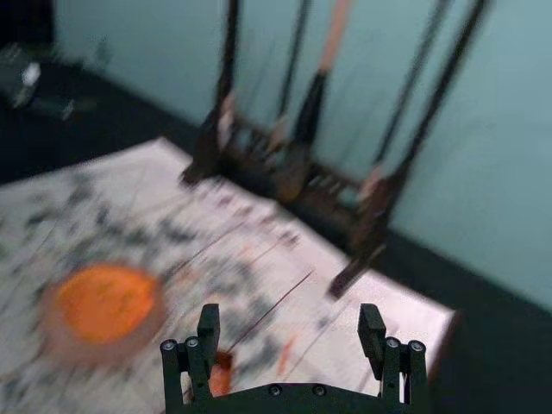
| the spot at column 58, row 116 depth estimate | 0.348 metres |
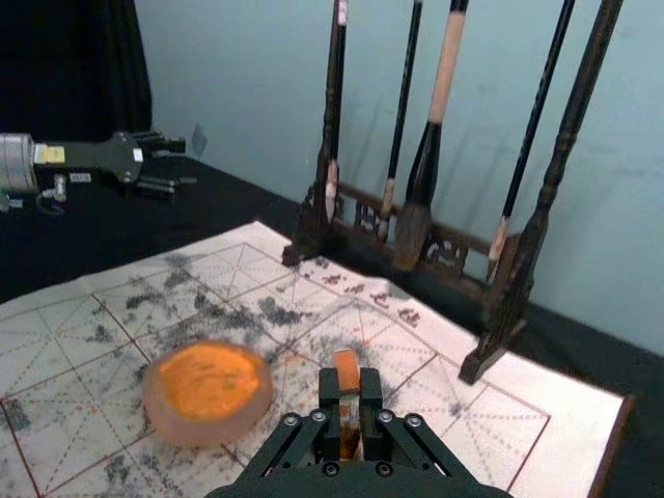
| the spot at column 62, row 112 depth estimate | 0.895 metres |
